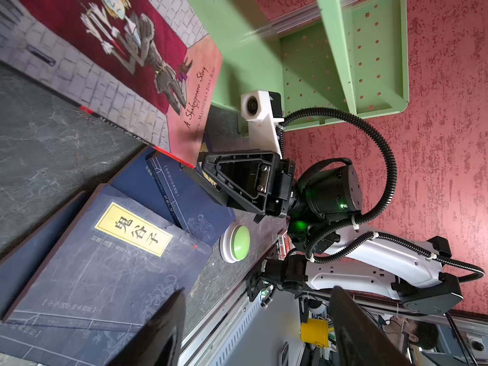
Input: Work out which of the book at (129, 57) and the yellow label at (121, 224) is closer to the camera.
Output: book
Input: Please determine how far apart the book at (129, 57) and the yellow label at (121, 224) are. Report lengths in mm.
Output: 174
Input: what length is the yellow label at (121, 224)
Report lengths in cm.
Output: 8.8
